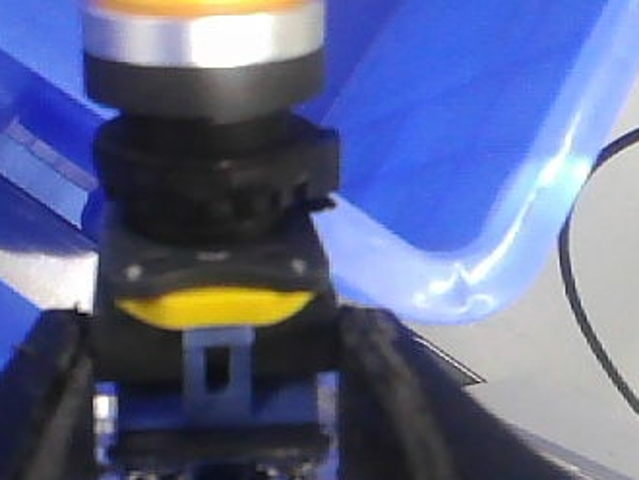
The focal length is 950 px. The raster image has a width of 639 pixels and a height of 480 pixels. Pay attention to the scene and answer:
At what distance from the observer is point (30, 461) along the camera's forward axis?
0.254ft

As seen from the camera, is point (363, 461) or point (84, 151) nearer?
point (363, 461)

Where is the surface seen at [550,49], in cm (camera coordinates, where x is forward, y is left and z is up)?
(24.5, -5.8, 4.8)

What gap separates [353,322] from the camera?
0.110 meters

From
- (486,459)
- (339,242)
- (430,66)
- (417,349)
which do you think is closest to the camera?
(486,459)

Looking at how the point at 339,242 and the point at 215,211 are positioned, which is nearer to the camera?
the point at 215,211

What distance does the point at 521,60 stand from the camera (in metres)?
0.256

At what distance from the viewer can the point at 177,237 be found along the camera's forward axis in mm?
113

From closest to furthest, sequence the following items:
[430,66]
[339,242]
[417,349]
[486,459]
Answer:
[486,459] → [417,349] → [339,242] → [430,66]

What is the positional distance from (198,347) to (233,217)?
0.63 inches

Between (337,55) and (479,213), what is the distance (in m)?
0.175

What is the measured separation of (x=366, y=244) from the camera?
20.9 centimetres

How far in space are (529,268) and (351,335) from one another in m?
0.121

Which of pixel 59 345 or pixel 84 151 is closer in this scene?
pixel 59 345

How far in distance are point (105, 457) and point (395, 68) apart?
9.91 inches

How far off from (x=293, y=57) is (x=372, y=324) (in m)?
0.032

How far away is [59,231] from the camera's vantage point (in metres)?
0.327

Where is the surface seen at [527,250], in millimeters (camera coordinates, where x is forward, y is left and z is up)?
(220, -46, -2)

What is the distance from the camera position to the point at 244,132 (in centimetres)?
11.2

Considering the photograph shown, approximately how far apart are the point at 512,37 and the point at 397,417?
0.200 metres

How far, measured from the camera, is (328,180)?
12.1 centimetres

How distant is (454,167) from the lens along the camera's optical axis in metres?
0.249

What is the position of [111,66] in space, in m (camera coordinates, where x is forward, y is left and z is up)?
(0.108, 0.024, 0.020)
